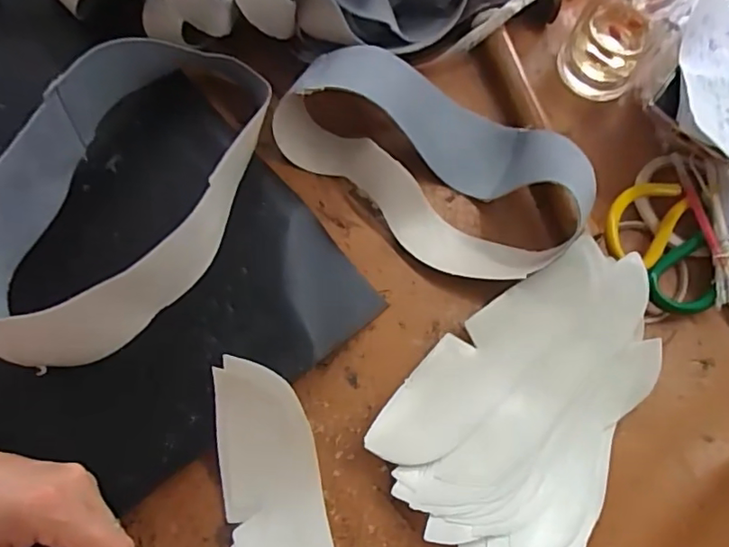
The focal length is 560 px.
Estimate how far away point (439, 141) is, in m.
0.40
